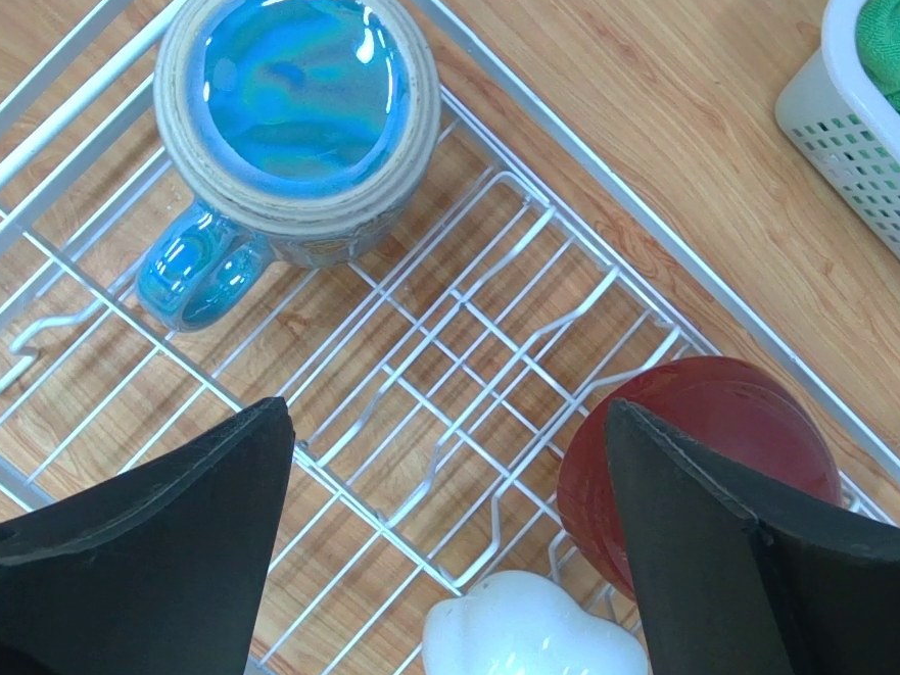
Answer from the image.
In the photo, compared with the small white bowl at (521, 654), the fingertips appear higher.
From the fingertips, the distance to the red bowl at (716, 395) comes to 6 in.
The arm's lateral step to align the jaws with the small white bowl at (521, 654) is 1 in right.
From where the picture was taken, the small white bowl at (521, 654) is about 10 in away.
